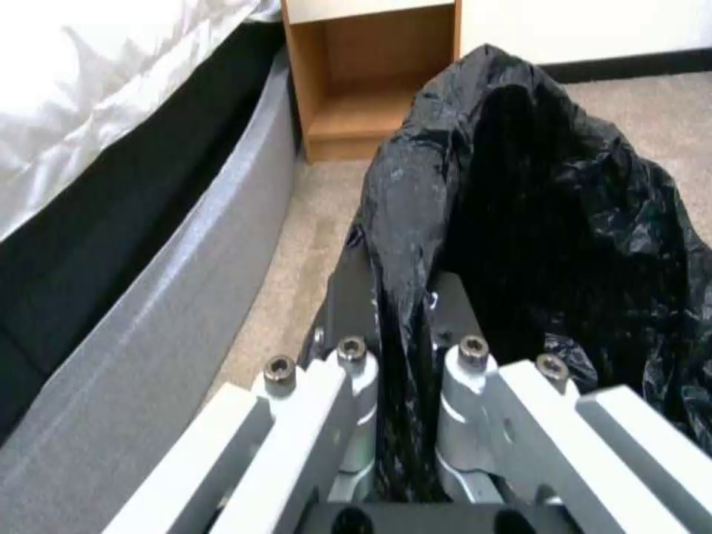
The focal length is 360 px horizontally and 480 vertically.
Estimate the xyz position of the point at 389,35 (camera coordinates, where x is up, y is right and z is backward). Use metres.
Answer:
(0.524, 0.104, -1.089)

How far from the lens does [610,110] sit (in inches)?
37.56

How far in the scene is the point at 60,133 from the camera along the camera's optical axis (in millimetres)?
347

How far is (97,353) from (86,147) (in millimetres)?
176

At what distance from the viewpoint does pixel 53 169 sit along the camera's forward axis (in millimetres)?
351

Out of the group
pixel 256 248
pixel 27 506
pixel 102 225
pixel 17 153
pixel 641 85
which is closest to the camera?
pixel 17 153

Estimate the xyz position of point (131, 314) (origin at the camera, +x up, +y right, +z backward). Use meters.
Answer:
(-0.046, -0.283, -0.456)

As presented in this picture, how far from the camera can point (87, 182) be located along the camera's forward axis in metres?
0.414

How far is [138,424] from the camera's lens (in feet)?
1.530

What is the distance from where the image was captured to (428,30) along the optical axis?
106.6 cm

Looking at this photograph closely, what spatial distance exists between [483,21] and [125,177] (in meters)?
0.990

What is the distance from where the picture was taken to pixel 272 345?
0.632 metres

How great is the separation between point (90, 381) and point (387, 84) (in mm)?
944

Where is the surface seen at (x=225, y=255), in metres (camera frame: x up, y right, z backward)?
(0.014, -0.216, -0.601)

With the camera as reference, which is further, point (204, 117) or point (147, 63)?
point (204, 117)

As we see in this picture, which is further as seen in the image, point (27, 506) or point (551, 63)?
point (551, 63)

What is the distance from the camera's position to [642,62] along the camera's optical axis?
1024 mm

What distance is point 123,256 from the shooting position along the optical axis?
47.2 centimetres

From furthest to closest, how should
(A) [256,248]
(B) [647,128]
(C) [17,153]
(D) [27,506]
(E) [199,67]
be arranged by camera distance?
(B) [647,128]
(A) [256,248]
(E) [199,67]
(D) [27,506]
(C) [17,153]

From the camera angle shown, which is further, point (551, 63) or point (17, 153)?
point (551, 63)

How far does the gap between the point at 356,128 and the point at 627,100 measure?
0.745 metres

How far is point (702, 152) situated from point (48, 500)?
48.50 inches

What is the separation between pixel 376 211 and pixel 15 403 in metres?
0.435
